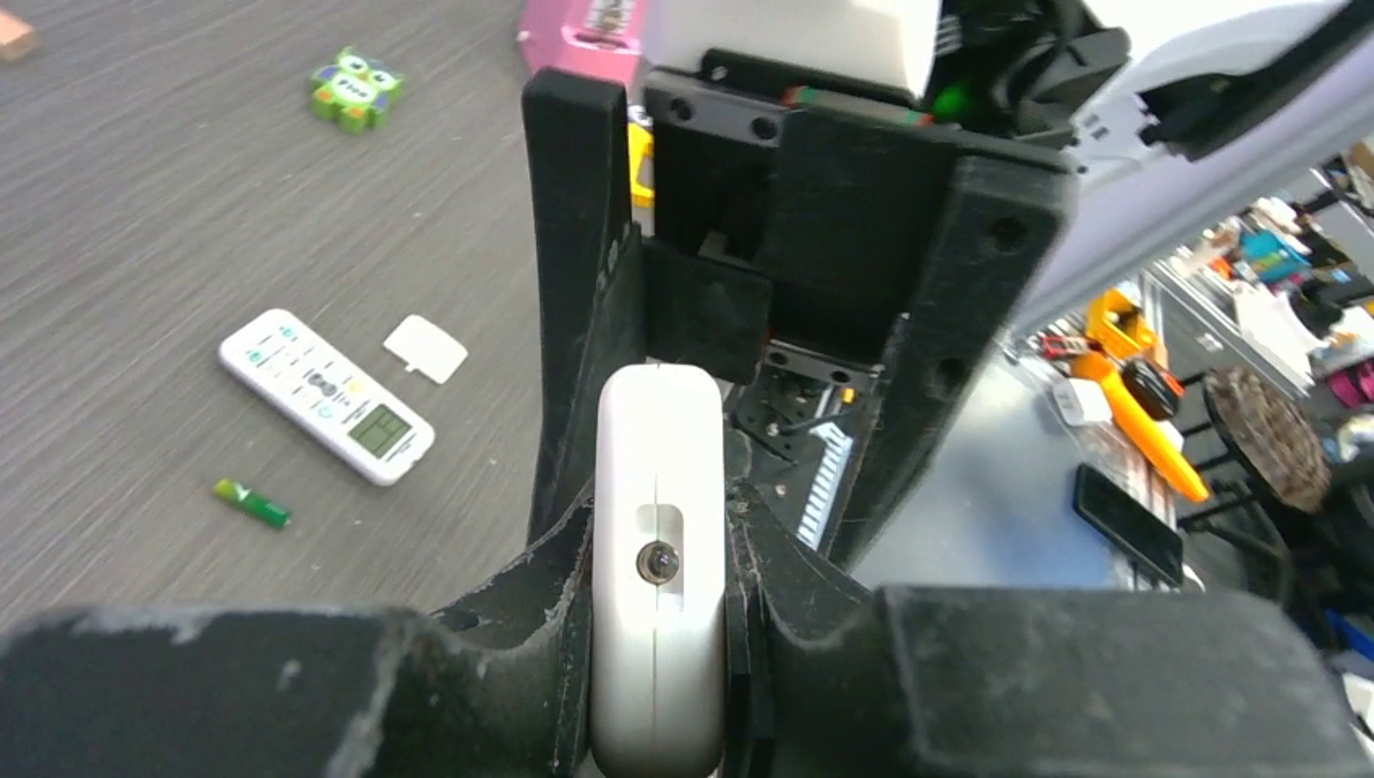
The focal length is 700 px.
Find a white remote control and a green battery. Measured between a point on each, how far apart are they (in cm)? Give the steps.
White remote control: at (279, 357), depth ~ 42.9 cm
Green battery: at (230, 490), depth ~ 39.7 cm
Offset across the image ~ 7.8 cm
Depth offset = 42.9 - 39.7 = 3.2 cm
Straight-line distance = sqrt(offset across the image**2 + depth offset**2) = sqrt(7.8**2 + 3.2**2) = 8.4 cm
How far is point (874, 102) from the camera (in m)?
0.149
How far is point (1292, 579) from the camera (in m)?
2.404
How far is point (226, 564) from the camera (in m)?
0.387
